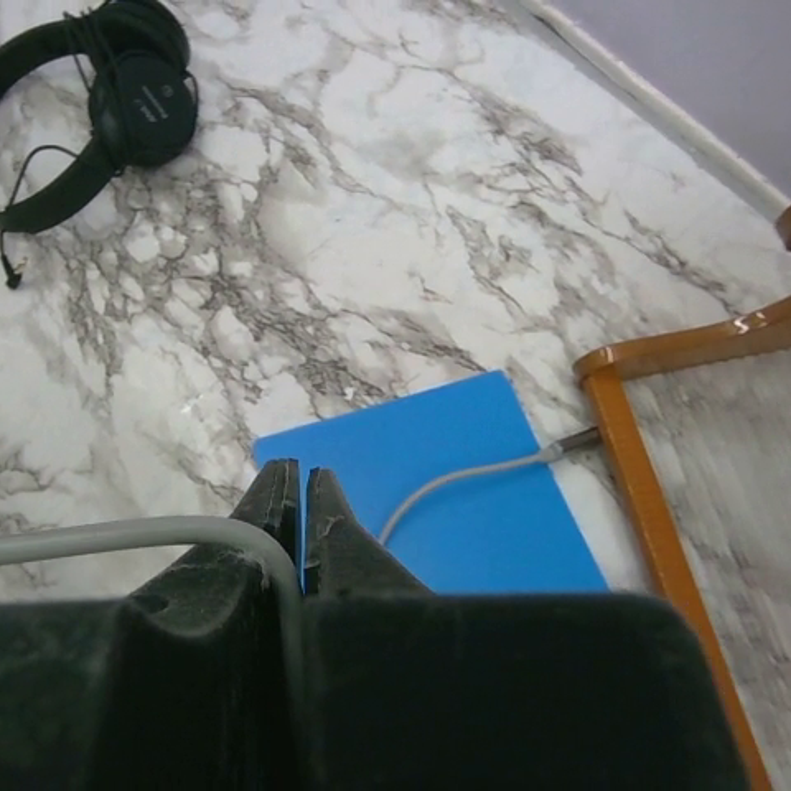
Operator: Would the gripper still be short of the blue board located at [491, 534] after advancing 20cm in the direction it points? True or false?
Robot: false
Operator: What's the distance from my viewpoint to the black headphones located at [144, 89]?
Robot: ~41.7cm
Operator: The blue board sideways from the fingers: how far?
Robot: right: 9.3cm
